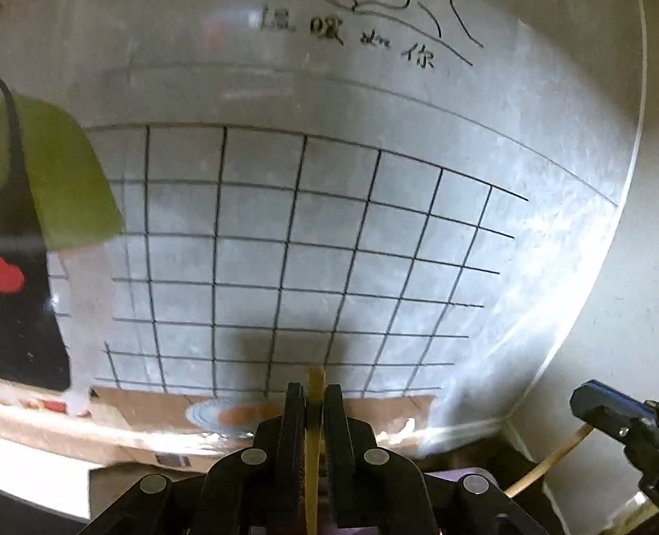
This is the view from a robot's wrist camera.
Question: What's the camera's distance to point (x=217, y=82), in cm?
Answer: 13.5 cm.

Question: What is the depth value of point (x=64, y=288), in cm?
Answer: 16.0 cm.

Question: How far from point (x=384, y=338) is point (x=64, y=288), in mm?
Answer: 230 mm.

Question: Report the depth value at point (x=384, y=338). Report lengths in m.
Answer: 0.232 m.

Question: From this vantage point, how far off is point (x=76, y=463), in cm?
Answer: 21.1 cm.

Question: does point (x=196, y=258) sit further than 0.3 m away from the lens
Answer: No.

